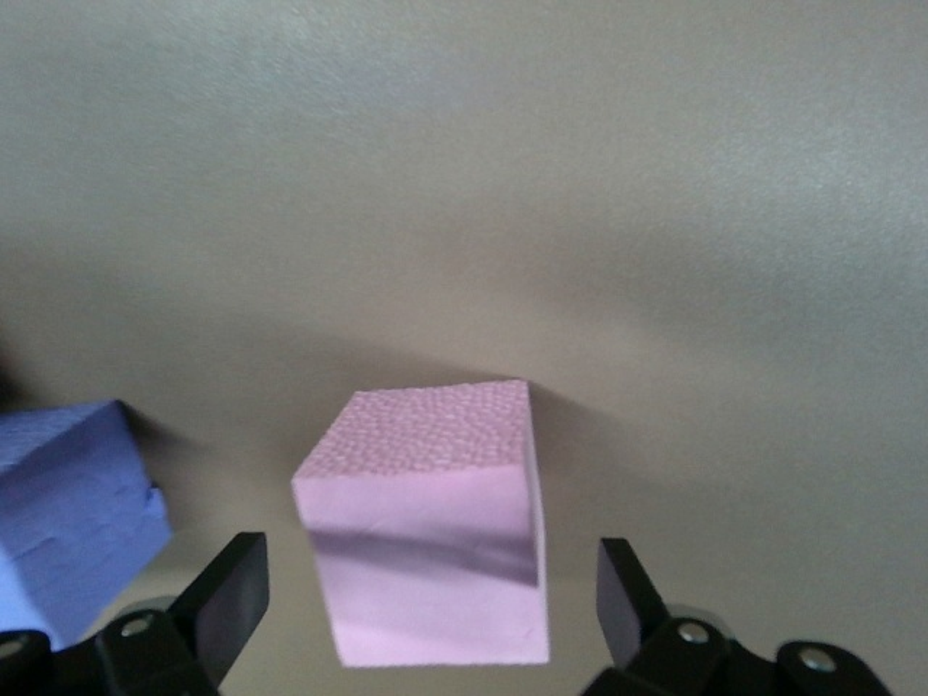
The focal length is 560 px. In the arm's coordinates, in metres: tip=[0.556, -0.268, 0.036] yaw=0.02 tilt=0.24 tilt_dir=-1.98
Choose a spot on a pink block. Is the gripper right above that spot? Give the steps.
Pink block: at (428, 524)
Where the gripper would land: (433, 566)
Offset right in the image ≈ 0.002 m
Offset up in the image ≈ 0.025 m
Image right, in the arm's axes = (cos(yaw), sin(yaw)) = (cos(0.02), sin(0.02)) = (1.000, 0.020)
Image up, in the arm's axes = (-sin(yaw), cos(yaw)) = (-0.020, 1.000)
Move = offset right × image right + offset up × image up = 0.002 × (1.000, 0.020) + 0.025 × (-0.020, 1.000) = (0.002, 0.025) m
Target = tip + move = (0.556, -0.268) + (0.002, 0.025) = (0.558, -0.243) m
Distance to move = √(0.002² + 0.025²) = 0.025 m
Lined up (within 0.02 m)? 0.025 ≥ 0.02, so no
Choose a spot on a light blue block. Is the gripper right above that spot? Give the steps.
Light blue block: at (73, 508)
Where the gripper would land: (433, 566)
Offset right in the image ≈ -0.123 m
Offset up in the image ≈ 0.006 m
Image right, in the arm's axes = (cos(yaw), sin(yaw)) = (cos(0.02), sin(0.02)) = (1.000, 0.020)
Image up, in the arm's axes = (-sin(yaw), cos(yaw)) = (-0.020, 1.000)
Move = offset right × image right + offset up × image up = -0.123 × (1.000, 0.020) + 0.006 × (-0.020, 1.000) = (-0.123, 0.004) m
Target = tip + move = (0.556, -0.268) + (-0.123, 0.004) = (0.433, -0.264) m
Distance to move = √((-0.123)² + 0.004²) = 0.123 m
Lined up (within 0.02 m)? 0.123 ≥ 0.02, so no
